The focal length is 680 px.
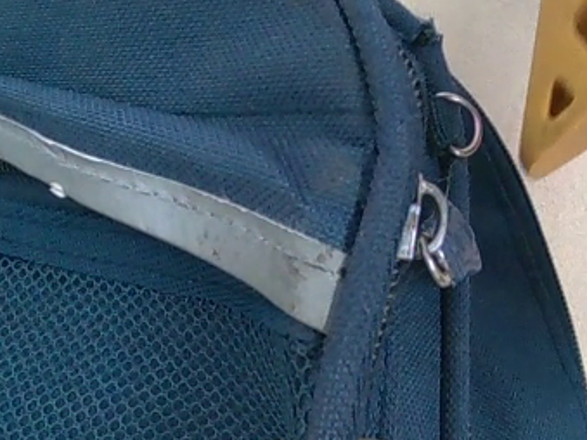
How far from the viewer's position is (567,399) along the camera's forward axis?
0.172 m

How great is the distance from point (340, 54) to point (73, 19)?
51 millimetres

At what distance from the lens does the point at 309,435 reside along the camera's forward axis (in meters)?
0.076

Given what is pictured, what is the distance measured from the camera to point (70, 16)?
0.115 meters

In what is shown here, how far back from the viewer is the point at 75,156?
103mm

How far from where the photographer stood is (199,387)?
10.9 cm

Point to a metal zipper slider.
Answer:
(432, 238)

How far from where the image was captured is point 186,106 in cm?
10.0

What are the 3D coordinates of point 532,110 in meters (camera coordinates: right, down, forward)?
(0.042, -0.019, 0.118)

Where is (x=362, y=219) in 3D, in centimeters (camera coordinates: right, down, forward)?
(0.8, 0.0, 8.2)

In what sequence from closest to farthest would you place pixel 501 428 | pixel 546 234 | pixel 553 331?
1. pixel 501 428
2. pixel 553 331
3. pixel 546 234

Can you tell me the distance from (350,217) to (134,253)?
0.050 metres

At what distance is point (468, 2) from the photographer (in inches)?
12.40

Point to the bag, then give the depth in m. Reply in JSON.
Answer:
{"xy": [111, 25], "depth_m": 0.110}

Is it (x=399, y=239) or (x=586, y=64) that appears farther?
(x=586, y=64)

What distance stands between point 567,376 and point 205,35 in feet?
0.433

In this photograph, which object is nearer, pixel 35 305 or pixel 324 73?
pixel 324 73

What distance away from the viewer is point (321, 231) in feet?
0.273

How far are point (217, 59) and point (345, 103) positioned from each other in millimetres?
22
